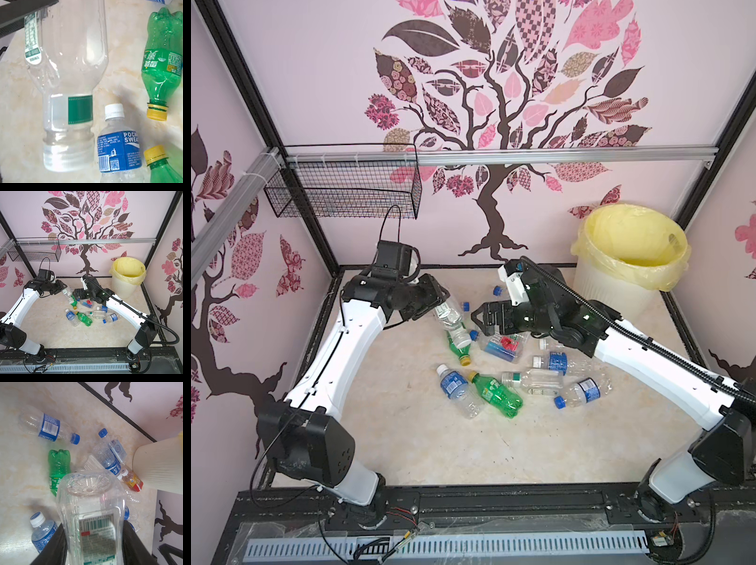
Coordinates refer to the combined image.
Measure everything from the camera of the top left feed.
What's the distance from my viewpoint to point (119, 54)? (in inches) ~16.7 inches
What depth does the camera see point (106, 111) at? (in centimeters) ~36.7 centimeters
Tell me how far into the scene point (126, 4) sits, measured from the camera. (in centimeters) ~43.4 centimeters
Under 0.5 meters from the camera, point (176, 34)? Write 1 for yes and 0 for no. 1
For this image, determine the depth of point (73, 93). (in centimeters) ~16.8 centimeters
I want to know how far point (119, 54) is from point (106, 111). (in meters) ~0.117 meters
